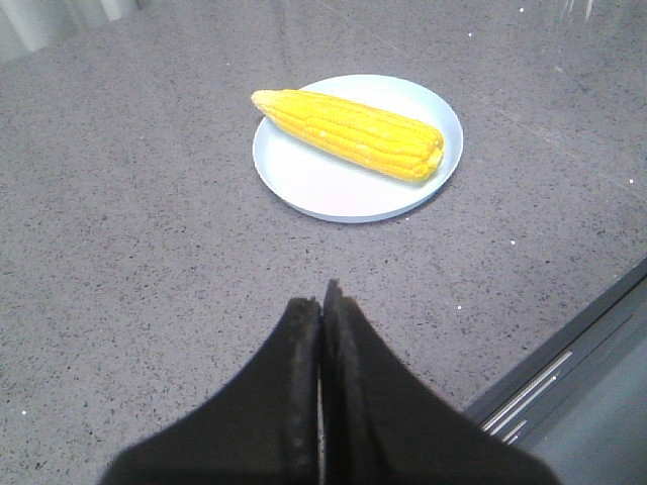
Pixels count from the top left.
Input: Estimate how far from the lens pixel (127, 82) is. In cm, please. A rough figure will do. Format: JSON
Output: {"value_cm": 56}
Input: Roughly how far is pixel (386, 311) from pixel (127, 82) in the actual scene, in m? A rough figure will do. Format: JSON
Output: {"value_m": 0.41}
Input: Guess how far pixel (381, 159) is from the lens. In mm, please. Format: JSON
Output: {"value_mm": 399}
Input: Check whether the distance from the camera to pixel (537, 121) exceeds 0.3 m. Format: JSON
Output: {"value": true}
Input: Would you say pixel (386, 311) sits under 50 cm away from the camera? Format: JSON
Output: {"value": true}
